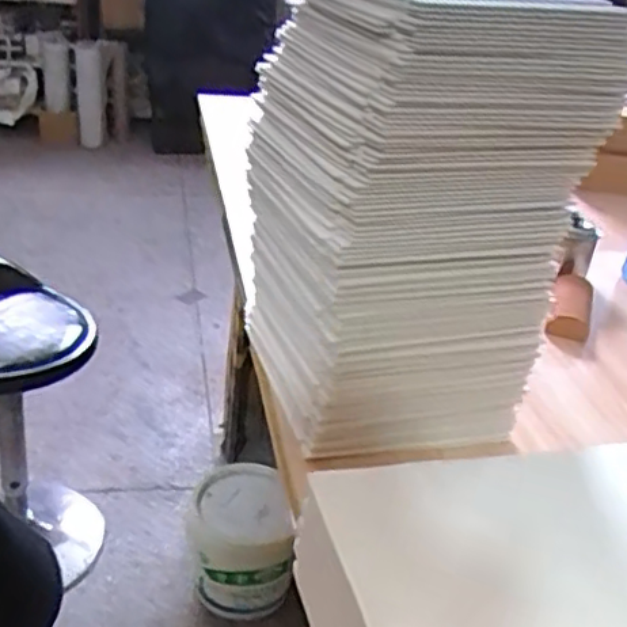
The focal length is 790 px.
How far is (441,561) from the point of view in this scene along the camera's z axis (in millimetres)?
638

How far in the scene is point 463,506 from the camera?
27.14 inches

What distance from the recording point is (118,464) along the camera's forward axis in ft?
6.61

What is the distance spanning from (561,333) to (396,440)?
372 mm

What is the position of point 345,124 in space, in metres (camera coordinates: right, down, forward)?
(0.031, -0.182, 0.763)

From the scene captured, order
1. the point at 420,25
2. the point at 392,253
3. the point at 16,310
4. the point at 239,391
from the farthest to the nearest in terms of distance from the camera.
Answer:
the point at 239,391
the point at 16,310
the point at 392,253
the point at 420,25

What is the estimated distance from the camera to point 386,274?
31.01 inches

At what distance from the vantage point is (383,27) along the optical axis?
726mm

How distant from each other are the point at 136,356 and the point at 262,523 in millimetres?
885

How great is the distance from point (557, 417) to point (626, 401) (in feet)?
0.36

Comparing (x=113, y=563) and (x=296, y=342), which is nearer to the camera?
(x=296, y=342)

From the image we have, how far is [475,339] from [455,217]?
0.16 meters

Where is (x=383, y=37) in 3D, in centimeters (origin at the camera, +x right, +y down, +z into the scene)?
(6.4, -25.4, 73.0)

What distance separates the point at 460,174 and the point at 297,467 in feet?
1.23

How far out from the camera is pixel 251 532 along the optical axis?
1.58m

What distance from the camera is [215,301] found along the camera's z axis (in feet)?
8.43

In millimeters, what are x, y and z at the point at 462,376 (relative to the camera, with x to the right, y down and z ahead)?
(167, 71, 903)

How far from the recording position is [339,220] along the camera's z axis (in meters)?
0.78

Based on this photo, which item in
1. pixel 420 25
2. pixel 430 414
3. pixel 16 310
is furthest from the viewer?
pixel 16 310

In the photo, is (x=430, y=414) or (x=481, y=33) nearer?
(x=481, y=33)

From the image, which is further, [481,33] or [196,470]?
[196,470]

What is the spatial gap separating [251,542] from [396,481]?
37.20 inches

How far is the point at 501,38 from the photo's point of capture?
0.70m
